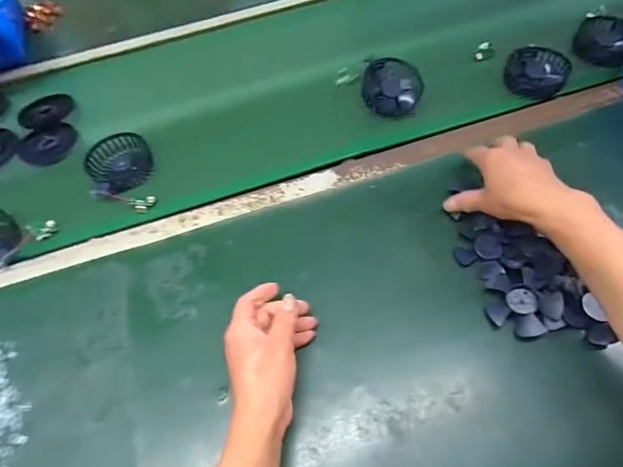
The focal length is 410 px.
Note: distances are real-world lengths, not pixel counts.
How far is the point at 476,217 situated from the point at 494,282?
0.085 meters

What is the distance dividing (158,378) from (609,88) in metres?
0.711

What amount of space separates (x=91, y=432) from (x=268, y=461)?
0.643 ft

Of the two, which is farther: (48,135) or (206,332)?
(48,135)

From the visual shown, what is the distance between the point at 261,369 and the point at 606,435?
32.4 cm

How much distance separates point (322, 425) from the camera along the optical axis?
15.49 inches

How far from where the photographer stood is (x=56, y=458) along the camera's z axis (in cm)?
40.3

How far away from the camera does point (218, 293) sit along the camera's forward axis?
0.473 metres

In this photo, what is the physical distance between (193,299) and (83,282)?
141 mm

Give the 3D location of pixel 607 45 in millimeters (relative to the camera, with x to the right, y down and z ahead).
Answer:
(449, -285, 610)

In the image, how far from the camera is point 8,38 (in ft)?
2.366

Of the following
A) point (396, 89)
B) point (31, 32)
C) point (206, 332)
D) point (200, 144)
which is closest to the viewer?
point (206, 332)

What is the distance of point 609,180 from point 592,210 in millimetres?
248

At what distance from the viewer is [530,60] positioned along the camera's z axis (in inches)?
24.00

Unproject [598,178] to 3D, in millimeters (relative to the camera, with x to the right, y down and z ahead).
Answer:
(386, -74, 542)

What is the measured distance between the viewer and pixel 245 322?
0.384 metres

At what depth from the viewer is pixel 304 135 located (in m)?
0.719

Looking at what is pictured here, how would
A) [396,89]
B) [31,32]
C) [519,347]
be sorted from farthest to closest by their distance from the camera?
[31,32], [396,89], [519,347]

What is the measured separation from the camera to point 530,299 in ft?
1.397

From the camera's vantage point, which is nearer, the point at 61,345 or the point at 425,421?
the point at 425,421

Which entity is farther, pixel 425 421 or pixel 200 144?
pixel 200 144

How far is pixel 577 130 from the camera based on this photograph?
0.561 meters

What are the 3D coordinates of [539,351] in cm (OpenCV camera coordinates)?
(23.1, 12.0, 40.9)
